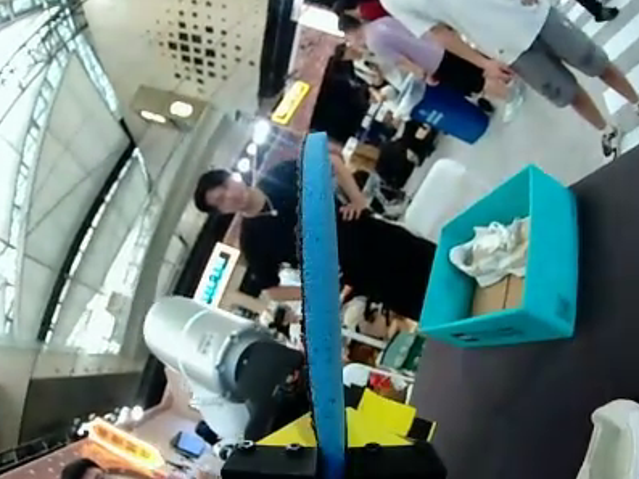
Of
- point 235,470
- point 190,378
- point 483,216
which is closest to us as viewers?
point 235,470

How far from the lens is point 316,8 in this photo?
5146mm

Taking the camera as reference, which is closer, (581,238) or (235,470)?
(235,470)

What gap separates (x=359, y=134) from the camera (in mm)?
5295

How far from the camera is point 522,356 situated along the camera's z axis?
0.553 m

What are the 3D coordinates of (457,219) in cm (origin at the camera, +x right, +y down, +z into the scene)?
(34.3, -5.7, 79.6)

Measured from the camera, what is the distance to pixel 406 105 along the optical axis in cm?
300.7

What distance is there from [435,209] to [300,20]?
5567 millimetres

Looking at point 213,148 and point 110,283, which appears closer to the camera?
point 110,283

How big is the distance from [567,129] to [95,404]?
7.615m

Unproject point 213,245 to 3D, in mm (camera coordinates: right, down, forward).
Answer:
(-2275, 82, 7037)

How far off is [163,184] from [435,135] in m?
4.995

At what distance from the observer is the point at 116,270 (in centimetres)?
570.8

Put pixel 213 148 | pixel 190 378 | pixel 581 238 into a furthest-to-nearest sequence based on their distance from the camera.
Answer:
1. pixel 213 148
2. pixel 581 238
3. pixel 190 378

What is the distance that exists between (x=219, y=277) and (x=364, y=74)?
5.047 metres

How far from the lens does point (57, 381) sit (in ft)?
12.976

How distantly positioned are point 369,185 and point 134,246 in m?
4.753

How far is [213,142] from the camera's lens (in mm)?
6317

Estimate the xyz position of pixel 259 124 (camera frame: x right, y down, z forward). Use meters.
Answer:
(-1.152, -2.249, 6.256)

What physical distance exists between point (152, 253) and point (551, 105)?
677.8cm

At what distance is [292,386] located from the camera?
10.47 inches

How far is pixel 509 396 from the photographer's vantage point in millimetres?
535
